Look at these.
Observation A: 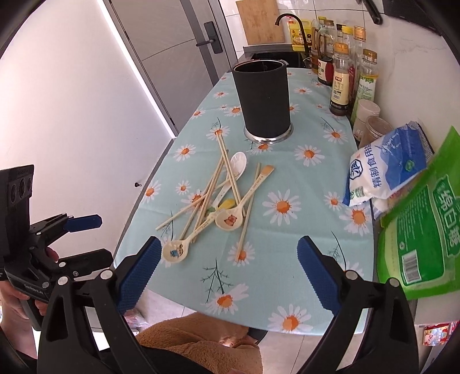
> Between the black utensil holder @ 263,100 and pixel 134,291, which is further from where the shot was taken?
black utensil holder @ 263,100
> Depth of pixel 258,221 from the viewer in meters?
0.28
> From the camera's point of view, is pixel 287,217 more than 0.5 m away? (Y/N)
N
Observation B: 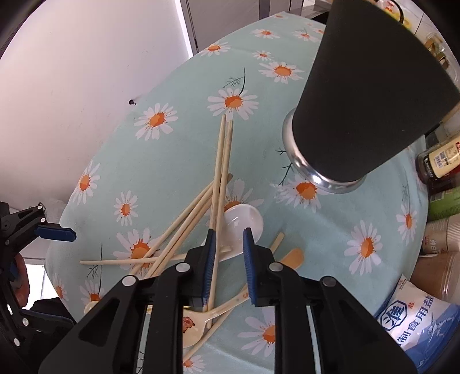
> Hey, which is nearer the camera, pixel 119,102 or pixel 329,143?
pixel 329,143
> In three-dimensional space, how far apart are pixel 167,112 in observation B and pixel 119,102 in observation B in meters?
1.34
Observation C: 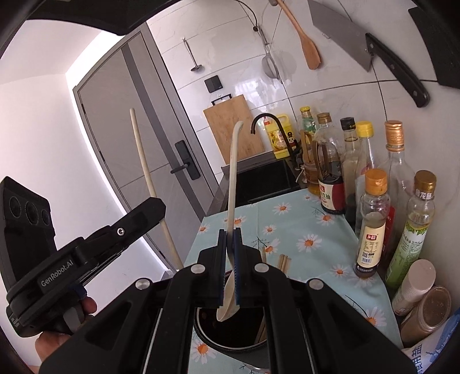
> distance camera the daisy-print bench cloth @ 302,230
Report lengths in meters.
0.42
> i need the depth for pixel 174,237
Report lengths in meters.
1.51
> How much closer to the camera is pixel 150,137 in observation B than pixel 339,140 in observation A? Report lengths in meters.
0.14
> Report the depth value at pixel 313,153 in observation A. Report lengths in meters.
0.33
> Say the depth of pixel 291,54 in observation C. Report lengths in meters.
0.47
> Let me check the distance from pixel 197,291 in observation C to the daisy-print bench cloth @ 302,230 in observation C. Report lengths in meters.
0.41
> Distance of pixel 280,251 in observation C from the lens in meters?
0.39
